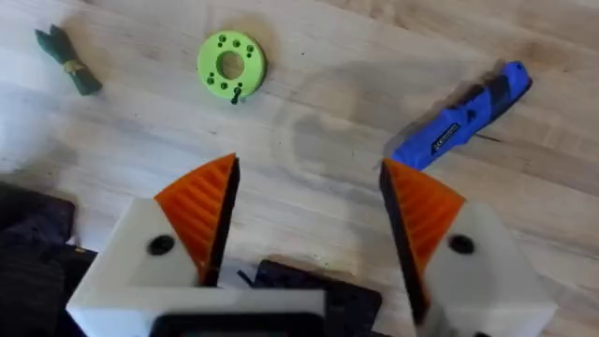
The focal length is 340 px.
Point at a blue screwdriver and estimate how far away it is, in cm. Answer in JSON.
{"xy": [459, 123], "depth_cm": 44.1}
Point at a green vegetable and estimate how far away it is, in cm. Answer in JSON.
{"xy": [68, 58], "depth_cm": 46.3}
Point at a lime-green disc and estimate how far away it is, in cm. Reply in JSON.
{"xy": [231, 65], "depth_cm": 47.0}
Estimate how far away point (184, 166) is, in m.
0.506
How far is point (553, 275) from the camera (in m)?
0.526
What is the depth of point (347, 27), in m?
0.458
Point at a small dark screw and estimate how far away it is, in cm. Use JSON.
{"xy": [236, 93], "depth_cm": 46.2}
